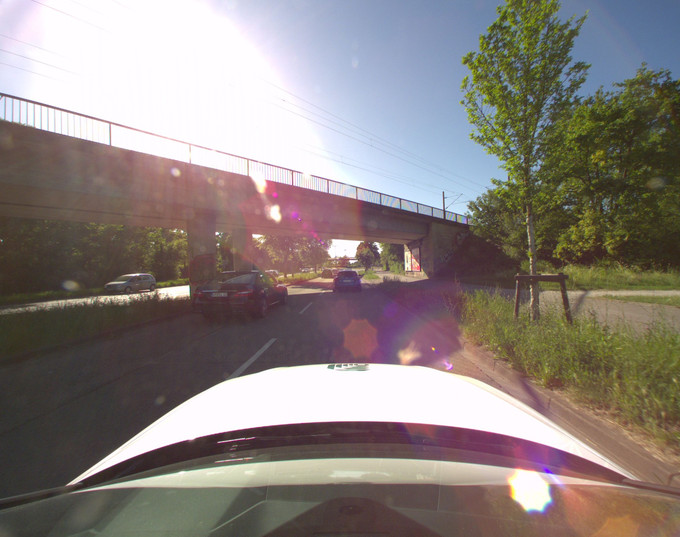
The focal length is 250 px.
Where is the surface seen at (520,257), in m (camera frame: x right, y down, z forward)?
(11.56, -0.63, 16.76)

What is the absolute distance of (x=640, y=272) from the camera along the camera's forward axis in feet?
35.8

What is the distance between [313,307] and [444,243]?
18.9 m

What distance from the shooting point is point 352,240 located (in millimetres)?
28414

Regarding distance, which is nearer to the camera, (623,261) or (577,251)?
(623,261)

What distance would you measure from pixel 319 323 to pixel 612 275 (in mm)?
13097

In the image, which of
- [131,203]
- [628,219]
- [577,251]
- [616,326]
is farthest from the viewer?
[577,251]

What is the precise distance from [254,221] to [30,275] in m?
21.9

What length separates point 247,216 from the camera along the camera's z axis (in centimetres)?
1435

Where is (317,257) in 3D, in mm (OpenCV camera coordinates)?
(-5836, -2012, 53538)

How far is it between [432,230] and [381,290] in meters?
10.9

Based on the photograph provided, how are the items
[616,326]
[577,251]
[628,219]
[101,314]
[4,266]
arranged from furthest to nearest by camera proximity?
1. [4,266]
2. [577,251]
3. [628,219]
4. [101,314]
5. [616,326]

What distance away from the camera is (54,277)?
77.7 ft

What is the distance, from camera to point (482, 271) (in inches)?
795

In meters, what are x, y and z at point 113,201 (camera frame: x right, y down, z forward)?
(-9.61, -2.71, 10.59)

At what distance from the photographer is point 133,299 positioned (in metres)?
8.21

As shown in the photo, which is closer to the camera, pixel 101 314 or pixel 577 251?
pixel 101 314

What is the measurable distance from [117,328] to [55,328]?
1022mm

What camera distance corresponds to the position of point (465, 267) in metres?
21.7

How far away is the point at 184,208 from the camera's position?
480 inches

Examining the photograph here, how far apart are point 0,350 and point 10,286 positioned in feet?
85.3

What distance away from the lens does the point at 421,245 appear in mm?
28085

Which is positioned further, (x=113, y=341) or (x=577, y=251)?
(x=577, y=251)
